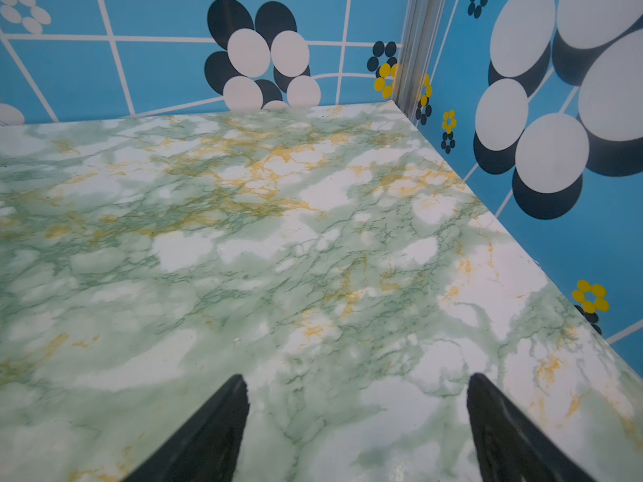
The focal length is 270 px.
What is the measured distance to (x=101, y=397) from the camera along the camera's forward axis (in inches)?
6.81

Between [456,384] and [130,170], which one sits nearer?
[456,384]

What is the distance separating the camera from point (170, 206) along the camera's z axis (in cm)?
26.9

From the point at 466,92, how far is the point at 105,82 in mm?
473

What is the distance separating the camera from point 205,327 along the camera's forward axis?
19.9cm

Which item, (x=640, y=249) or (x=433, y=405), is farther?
(x=640, y=249)

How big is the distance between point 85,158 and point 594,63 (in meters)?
0.500

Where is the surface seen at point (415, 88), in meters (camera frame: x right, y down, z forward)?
(0.164, -0.248, 0.446)

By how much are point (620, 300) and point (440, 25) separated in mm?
400

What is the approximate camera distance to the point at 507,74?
29.2 cm

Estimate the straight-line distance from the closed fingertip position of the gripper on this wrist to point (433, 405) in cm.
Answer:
11.0

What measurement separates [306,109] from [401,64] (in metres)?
0.186

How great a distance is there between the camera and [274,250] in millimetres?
241

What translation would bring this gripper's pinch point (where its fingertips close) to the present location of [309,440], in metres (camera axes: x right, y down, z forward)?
(-0.015, 0.059, 0.064)

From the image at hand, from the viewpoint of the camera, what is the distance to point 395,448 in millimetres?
157

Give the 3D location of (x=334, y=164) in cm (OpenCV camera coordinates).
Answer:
(1.8, -8.7, 32.3)

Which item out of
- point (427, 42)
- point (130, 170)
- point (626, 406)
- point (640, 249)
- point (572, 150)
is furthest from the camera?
point (427, 42)

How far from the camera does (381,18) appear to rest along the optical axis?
0.391 m

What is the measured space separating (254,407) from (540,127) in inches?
14.26

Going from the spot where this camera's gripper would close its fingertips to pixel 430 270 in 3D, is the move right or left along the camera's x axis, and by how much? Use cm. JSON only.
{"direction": "right", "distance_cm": 8.9}

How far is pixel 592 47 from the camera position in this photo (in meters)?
0.210

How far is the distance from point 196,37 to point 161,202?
0.227 metres

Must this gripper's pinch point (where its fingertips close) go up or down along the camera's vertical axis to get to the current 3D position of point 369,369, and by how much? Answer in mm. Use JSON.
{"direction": "down", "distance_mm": 33}

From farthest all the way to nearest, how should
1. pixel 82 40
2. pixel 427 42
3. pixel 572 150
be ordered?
pixel 427 42 → pixel 82 40 → pixel 572 150

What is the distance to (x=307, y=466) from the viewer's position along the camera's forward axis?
6.00 inches

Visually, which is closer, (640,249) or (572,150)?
(640,249)

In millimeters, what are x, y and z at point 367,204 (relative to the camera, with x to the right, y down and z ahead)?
(51, -37, 282)
